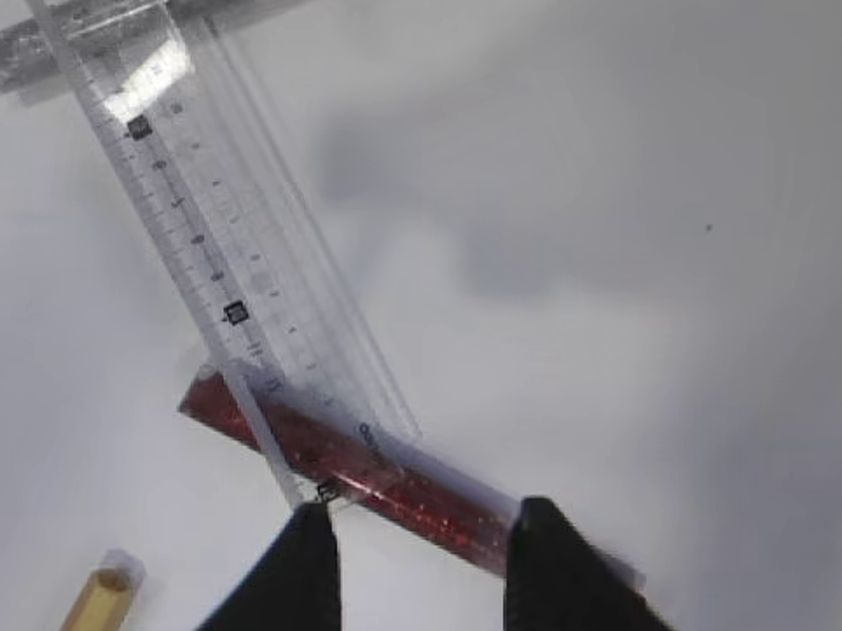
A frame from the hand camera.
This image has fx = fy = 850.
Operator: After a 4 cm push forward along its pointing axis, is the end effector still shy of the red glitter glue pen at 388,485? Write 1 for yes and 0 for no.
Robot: 1
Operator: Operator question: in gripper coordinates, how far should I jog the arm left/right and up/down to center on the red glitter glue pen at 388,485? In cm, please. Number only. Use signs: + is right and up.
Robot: (-0.6, -5.0)
